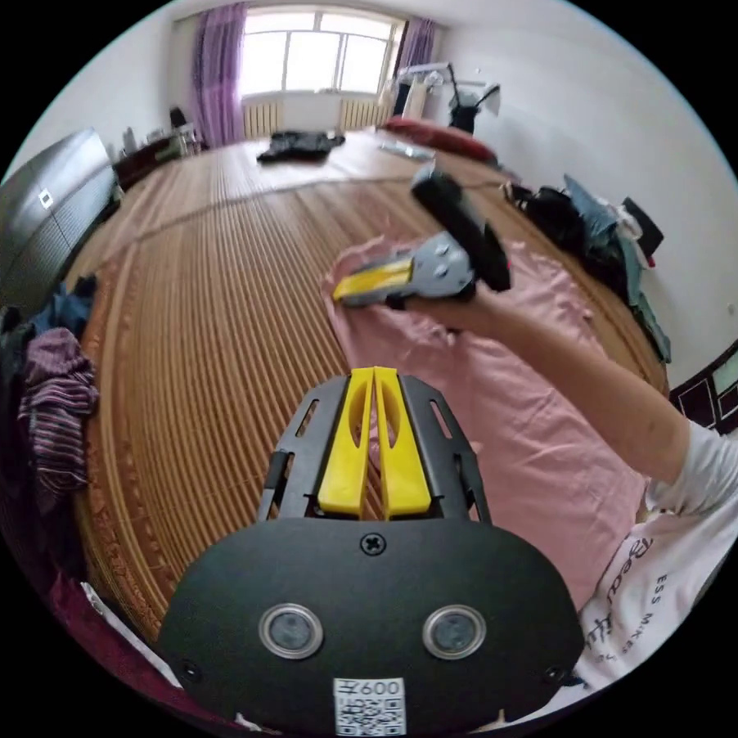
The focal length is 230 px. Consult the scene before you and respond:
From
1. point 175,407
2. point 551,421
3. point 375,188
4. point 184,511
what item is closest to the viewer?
point 184,511

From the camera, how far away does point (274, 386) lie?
291 millimetres

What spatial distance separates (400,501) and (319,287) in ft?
1.216

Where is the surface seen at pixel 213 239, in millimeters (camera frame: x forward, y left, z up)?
(406, 354, 295)

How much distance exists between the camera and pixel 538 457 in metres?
0.294

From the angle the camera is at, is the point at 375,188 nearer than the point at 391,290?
No

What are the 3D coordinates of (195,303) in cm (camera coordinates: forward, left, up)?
(32.6, 30.4, 11.4)

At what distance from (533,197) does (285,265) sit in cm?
104.1

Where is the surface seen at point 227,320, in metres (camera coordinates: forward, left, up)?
(0.322, 0.226, 0.078)

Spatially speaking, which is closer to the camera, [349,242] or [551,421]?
[551,421]

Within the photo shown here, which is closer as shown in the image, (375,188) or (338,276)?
(338,276)

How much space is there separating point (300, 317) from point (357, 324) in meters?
0.090

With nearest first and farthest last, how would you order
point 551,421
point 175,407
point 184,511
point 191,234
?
point 184,511, point 175,407, point 551,421, point 191,234

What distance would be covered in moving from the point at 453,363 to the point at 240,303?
35.7 cm

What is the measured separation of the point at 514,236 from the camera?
0.628m

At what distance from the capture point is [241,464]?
23.9 cm

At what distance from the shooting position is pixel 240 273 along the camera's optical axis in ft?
1.212

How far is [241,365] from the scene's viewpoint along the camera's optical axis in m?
0.295

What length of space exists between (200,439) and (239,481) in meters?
0.077

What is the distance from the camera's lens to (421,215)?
54.7cm

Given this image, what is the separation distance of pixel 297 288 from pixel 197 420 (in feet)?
0.847

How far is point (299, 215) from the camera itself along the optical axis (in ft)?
1.556

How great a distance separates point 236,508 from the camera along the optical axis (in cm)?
21.5
